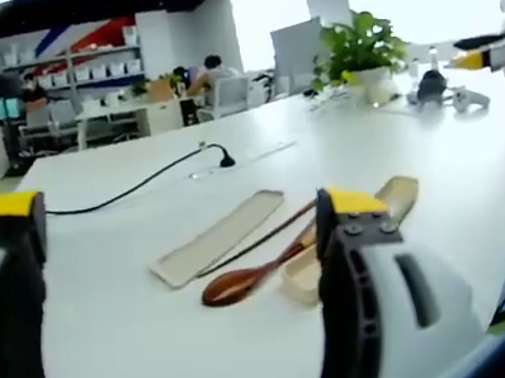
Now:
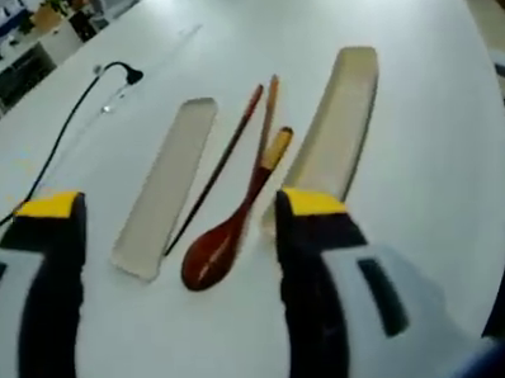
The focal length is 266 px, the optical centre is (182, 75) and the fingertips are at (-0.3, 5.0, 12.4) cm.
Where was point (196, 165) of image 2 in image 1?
[250, 230]
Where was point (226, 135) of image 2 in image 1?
[282, 218]
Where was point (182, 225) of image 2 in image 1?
[221, 263]
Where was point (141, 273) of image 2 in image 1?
[171, 282]
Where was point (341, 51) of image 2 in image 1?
[393, 178]
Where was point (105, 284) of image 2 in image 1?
[135, 280]
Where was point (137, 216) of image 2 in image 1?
[188, 248]
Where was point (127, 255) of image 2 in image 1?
[166, 268]
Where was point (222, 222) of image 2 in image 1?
[252, 267]
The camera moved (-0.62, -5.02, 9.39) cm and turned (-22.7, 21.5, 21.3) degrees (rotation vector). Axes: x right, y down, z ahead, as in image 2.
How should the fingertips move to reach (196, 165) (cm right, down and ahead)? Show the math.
Same point in image 1: (250, 230)
Lens distortion: too large to triangulate
Estimated depth ≈ 27.8 cm
Right of the camera ≈ 1.4 cm
Down from the camera ≈ 9.8 cm
From the fingertips = (right, down, depth) - fingertips = (1.4, 9.8, 27.8) - (-0.3, 5.0, 12.4) = (1.7, 4.8, 15.4) cm
Would closing now pinch that exact spot? no
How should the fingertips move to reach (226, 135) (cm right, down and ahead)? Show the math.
Same point in image 1: (282, 218)
Lens distortion: too large to triangulate
Estimated depth ≈ 29.8 cm
Right of the camera = (x - centre x) * depth / focal length = (226 - 182) * 29.8 / 266 = 4.9 cm
Down from the camera = (y - centre y) * depth / focal length = (135 - 75) * 29.8 / 266 = 6.7 cm
From the fingertips = (right, down, depth) - fingertips = (4.9, 6.7, 29.8) - (-0.3, 5.0, 12.4) = (5.2, 1.7, 17.4) cm
Would closing now pinch that exact spot? no
